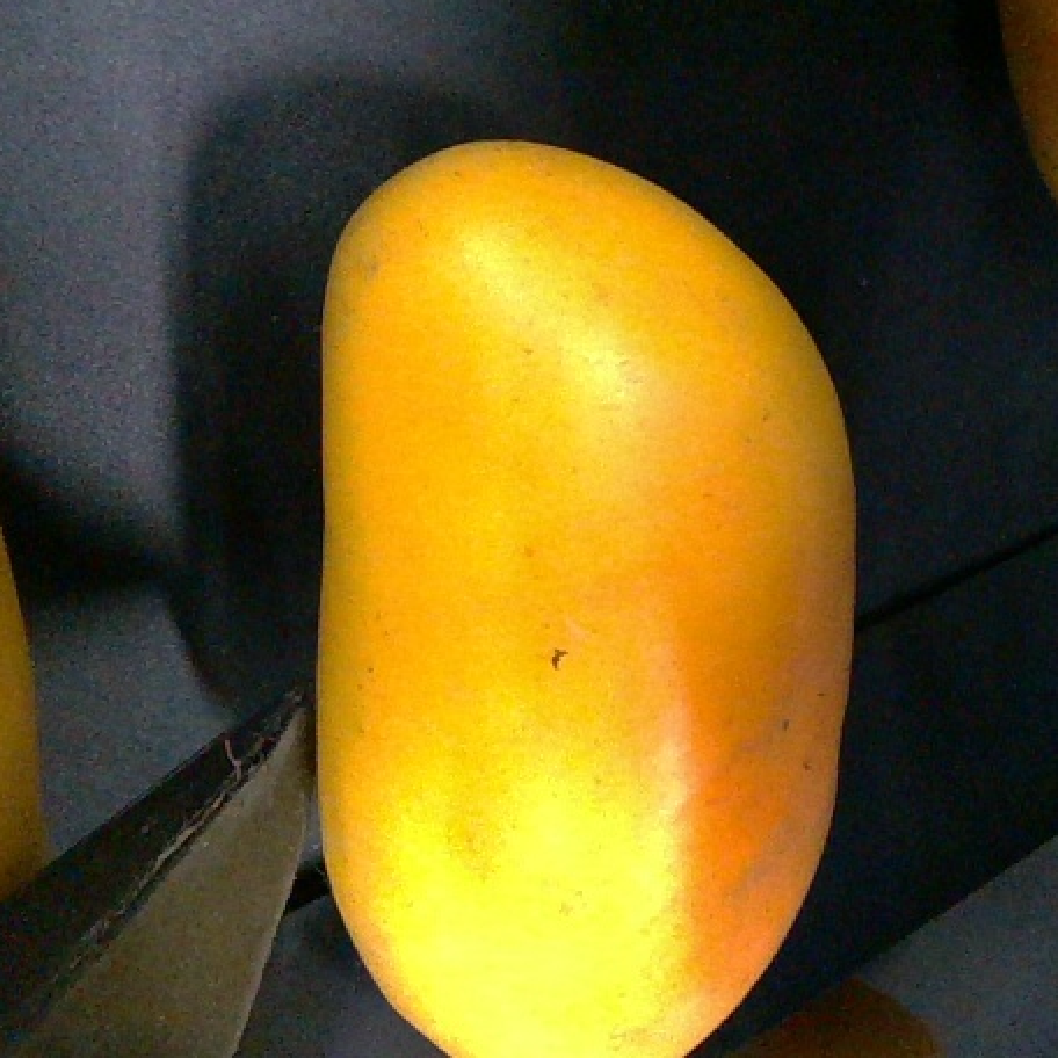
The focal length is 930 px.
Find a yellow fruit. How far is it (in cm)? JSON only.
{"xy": [590, 490], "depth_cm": 7.8}
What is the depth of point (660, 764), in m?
0.082
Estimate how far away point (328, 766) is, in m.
0.093
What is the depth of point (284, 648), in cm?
12.3
